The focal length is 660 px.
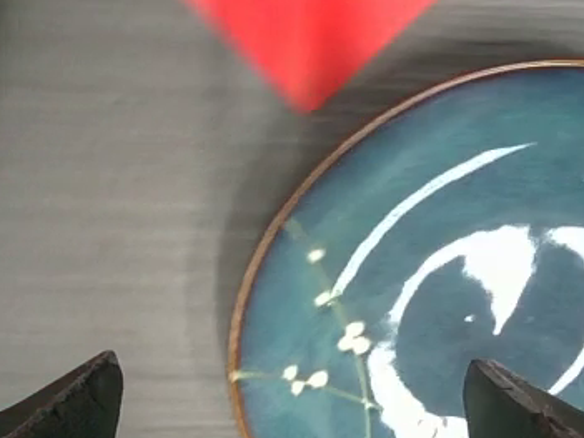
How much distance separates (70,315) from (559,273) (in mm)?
193

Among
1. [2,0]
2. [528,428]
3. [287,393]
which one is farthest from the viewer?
[287,393]

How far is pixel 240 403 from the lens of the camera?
0.759 feet

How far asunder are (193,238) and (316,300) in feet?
0.17

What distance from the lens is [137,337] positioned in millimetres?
252

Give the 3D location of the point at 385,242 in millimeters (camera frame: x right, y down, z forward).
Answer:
(34, 9, 240)

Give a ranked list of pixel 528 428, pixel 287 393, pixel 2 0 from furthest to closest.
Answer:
pixel 287 393 > pixel 2 0 > pixel 528 428

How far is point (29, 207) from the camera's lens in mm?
231

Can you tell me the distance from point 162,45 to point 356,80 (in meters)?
0.07

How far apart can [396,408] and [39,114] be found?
0.582ft

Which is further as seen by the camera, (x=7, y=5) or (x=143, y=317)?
(x=143, y=317)

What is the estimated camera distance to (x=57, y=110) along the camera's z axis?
0.22 m

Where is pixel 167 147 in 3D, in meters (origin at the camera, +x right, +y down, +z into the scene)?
(-0.043, -0.024, 0.230)

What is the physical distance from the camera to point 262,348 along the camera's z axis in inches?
9.09

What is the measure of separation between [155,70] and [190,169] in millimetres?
34

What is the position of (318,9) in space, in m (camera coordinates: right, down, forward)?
(0.009, -0.066, 0.216)

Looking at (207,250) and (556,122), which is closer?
(556,122)

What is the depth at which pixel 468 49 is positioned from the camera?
22.9 cm

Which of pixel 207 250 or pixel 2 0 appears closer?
pixel 2 0

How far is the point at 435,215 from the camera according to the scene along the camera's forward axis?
9.47 inches

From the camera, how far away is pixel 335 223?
22.6 centimetres

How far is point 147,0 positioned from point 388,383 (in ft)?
0.56

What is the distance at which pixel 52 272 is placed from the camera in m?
0.24
